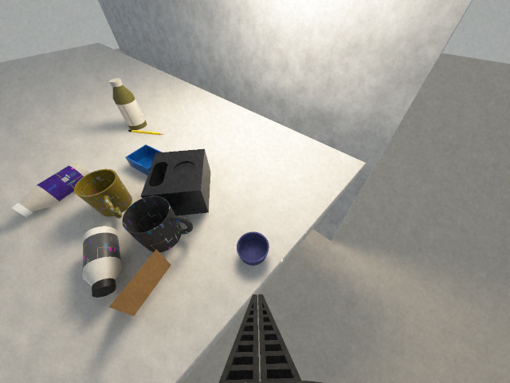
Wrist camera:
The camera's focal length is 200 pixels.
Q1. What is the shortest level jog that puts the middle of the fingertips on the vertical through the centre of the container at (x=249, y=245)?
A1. Around 0.12m.

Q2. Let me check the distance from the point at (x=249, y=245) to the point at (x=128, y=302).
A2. Around 0.20m.

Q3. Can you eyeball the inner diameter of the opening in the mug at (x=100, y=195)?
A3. Around 0.07m.

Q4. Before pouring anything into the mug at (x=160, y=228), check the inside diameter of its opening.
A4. Around 0.08m.

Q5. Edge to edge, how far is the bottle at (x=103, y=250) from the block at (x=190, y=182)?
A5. Around 0.07m.

